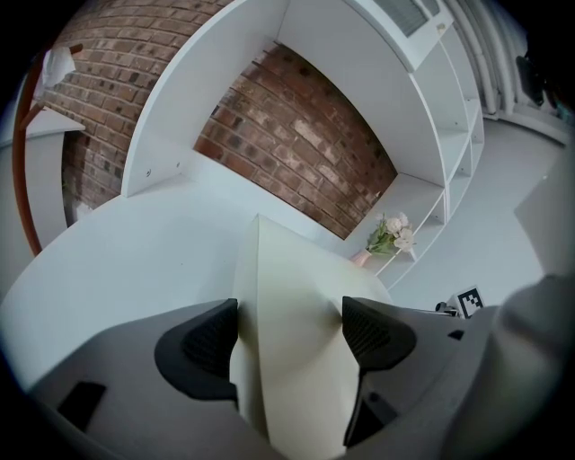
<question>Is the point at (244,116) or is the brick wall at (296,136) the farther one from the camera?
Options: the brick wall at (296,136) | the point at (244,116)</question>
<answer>the brick wall at (296,136)</answer>
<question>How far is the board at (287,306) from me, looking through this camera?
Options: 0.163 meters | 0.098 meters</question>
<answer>0.098 meters</answer>
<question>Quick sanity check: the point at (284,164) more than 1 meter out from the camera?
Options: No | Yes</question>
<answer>No</answer>
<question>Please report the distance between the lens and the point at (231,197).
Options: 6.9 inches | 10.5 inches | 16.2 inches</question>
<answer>16.2 inches</answer>
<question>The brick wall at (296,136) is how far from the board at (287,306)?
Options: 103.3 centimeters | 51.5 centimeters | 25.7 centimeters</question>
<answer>51.5 centimeters</answer>
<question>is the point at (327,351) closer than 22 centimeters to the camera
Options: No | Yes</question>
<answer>Yes</answer>
